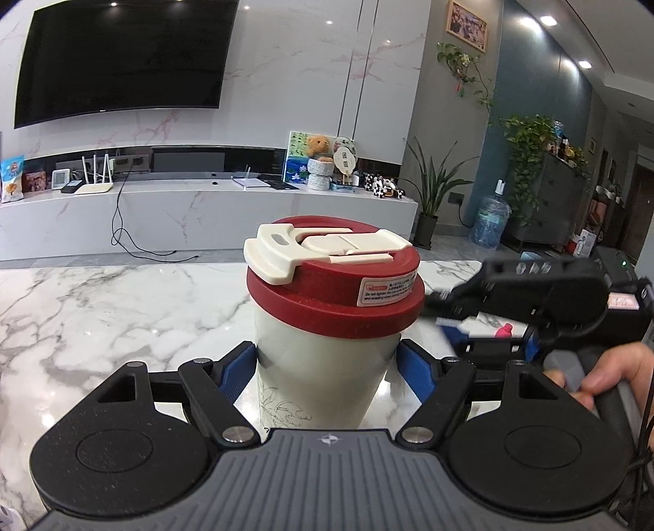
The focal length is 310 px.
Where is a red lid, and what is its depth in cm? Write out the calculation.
Position in the image: (323, 293)
Edges: (332, 263), (342, 338)
Span in pixels = √((342 - 332)² + (338 - 263)²) = 76 px
Physical span ≈ 2.5 cm
Depth = focal length × physical span / span in pixels = 310 × 2.5 / 76 = 10.2 cm
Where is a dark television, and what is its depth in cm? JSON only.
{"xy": [178, 58], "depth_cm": 107.3}
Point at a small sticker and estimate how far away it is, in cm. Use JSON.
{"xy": [375, 292], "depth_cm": 10.3}
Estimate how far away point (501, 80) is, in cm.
186.6
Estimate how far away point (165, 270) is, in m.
0.456
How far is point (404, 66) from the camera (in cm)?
159.6
